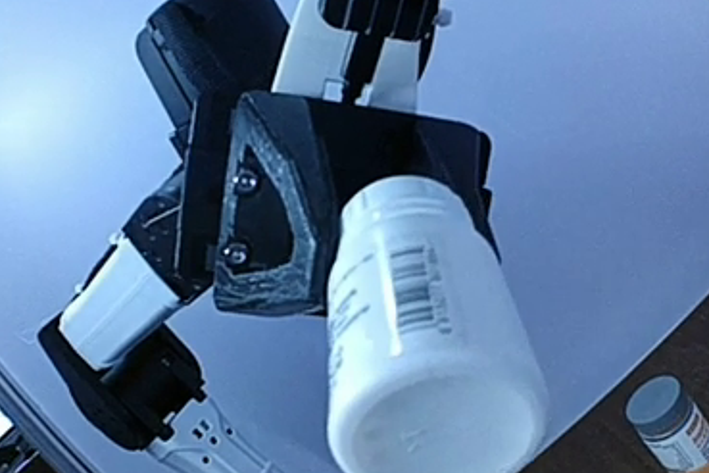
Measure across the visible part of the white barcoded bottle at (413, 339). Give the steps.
Actual size ~ 3.0 cm
Edge pixels: (331, 339), (527, 339)
Apparent size = 527 - 331 = 196 px
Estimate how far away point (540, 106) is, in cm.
74.5
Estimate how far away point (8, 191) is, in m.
0.653
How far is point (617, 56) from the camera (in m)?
0.762
